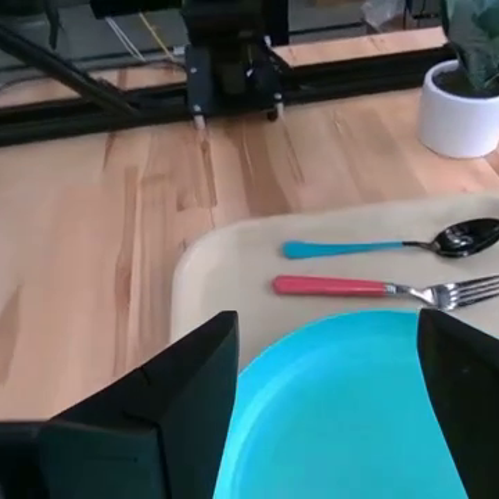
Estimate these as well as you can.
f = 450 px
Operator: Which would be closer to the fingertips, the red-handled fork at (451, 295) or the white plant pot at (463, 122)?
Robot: The red-handled fork — that one's closer.
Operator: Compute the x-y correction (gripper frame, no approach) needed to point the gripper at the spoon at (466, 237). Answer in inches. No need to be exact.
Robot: Shift 6 inches to the right and 3 inches down.
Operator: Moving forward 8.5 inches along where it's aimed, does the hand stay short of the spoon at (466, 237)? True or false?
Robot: True
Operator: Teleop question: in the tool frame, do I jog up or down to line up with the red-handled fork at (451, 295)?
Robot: Go down.
